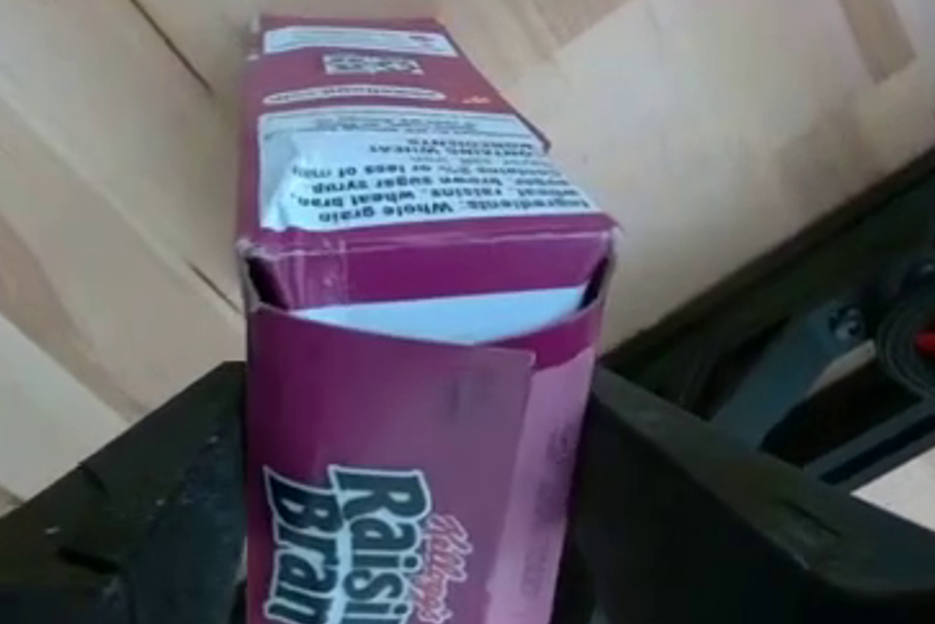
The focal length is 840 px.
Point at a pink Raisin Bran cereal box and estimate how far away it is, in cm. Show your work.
Pixel: (428, 246)
Endpoints: (251, 373), (588, 380)
Size in pixels = √((588 - 251)² + (380 - 373)²) = 337 px
True size ≈ 3.6 cm
Depth = focal length · true size / size in pixels = 840 · 3.6 / 337 = 9.0 cm
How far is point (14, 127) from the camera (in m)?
0.198
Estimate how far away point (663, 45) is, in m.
0.194
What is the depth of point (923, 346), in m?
0.213
